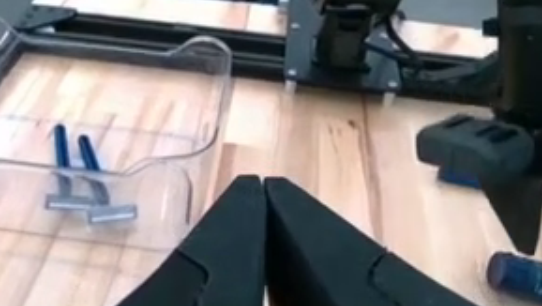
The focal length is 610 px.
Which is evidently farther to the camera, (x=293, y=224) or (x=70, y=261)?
(x=70, y=261)

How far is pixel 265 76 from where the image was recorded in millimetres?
682

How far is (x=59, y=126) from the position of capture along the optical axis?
56.8 cm

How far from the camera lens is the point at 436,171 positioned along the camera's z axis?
0.595 metres

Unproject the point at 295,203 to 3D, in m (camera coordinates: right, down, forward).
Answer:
(0.003, 0.007, 0.094)

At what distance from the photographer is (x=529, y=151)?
0.331m

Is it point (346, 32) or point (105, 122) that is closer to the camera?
point (105, 122)

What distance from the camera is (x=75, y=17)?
0.714 meters

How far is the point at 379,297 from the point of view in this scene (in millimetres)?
67

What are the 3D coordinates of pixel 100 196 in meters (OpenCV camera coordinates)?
(-0.128, 0.032, 0.446)

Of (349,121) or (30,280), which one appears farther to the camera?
(349,121)

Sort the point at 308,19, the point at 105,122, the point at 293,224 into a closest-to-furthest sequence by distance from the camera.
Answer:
the point at 293,224 < the point at 105,122 < the point at 308,19

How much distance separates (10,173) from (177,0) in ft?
1.372

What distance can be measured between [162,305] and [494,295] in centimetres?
47.1

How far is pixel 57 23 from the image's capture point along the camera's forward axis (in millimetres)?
698

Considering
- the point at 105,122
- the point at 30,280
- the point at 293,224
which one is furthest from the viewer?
the point at 105,122

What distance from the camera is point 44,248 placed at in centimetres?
46.6

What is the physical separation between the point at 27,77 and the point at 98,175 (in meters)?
0.273

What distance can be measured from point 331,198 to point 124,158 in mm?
191

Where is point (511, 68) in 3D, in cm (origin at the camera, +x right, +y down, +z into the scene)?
(13.7, -5.0, 36.3)

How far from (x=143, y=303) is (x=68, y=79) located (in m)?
0.619

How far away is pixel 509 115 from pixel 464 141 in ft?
0.183

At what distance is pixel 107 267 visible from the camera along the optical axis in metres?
0.460
